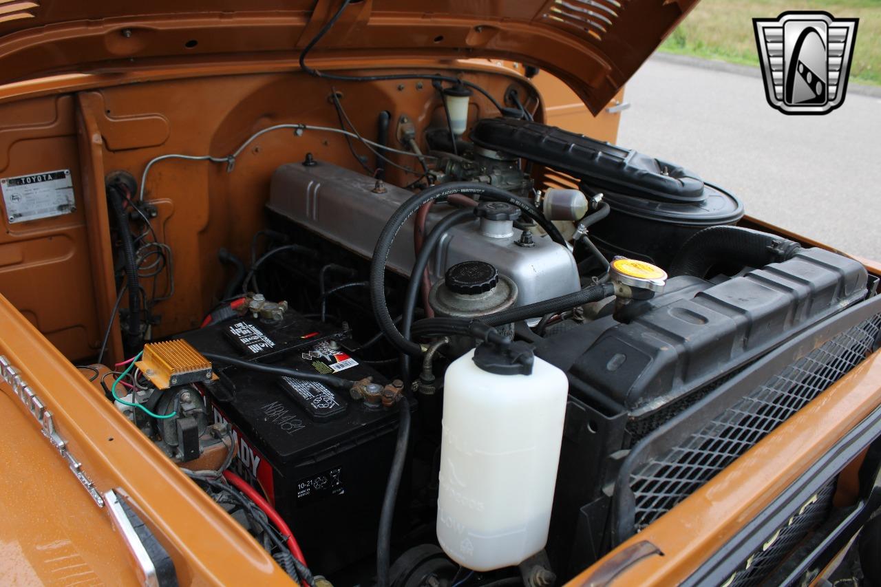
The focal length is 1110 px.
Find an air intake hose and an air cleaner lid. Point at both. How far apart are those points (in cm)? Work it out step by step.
Air intake hose: at (729, 250), depth ≈ 162.5 cm
Air cleaner lid: at (591, 160), depth ≈ 178.6 cm
Gap in the image plane ≈ 23.5 cm
Depth gap = 178.6 - 162.5 = 16.1 cm
Distance = sqrt(gap in the image plane^2 + depth gap^2) = sqrt(23.5^2 + 16.1^2) = 28.5 cm
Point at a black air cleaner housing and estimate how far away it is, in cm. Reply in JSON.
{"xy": [625, 187], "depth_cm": 176.2}
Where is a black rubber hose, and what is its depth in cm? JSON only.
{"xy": [515, 313], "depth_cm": 133.3}
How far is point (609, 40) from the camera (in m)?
1.916
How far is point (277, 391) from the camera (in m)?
1.423
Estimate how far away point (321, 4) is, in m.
1.630
